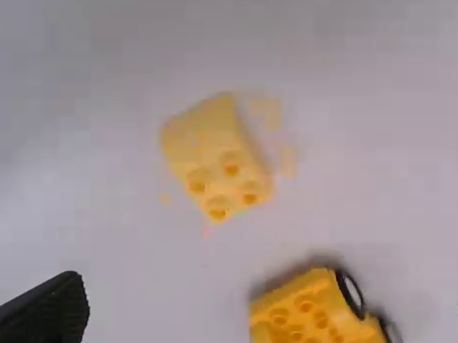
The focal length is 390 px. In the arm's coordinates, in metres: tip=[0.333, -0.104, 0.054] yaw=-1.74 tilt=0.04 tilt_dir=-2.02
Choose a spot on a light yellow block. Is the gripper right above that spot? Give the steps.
Light yellow block: pixel (211, 151)
Spot straight below the gripper: (267, 137)
Error right in the image ≈ -0.022 m
Error up in the image ≈ 0.004 m
Image right, in the arm's axes = (cos(yaw), sin(yaw)) = (cos(-1.74), sin(-1.74)) = (-0.168, -0.986)
Image up, in the arm's axes = (-sin(yaw), cos(yaw)) = (0.986, -0.168)
Move = error right · image right + error up · image up = -0.022 · (-0.168, -0.986) + 0.004 · (0.986, -0.168) = (0.008, 0.021) m
Target = tip + move = (0.333, -0.104) + (0.008, 0.021) = (0.341, -0.083) m
Distance to move = √(0.008² + 0.021²) = 0.022 m
Lined up (within 0.02 m)? 0.022 ≥ 0.02, so no
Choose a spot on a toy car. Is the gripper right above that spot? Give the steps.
Toy car: pixel (312, 324)
Spot straight below the gripper: (267, 137)
Error right in the image ≈ 0.022 m
Error up in the image ≈ -0.099 m
Image right, in the arm's axes = (cos(yaw), sin(yaw)) = (cos(-1.74), sin(-1.74)) = (-0.168, -0.986)
Image up, in the arm's axes = (-sin(yaw), cos(yaw)) = (0.986, -0.168)
Move = error right · image right + error up · image up = 0.022 · (-0.168, -0.986) + (-0.099) · (0.986, -0.168) = (-0.101, -0.005) m
Target = tip + move = (0.333, -0.104) + (-0.101, -0.005) = (0.232, -0.109) m
Distance to move = √((-0.101)² + (-0.005)²) = 0.101 m
Lined up (within 0.02 m)? 0.101 ≥ 0.02, so no
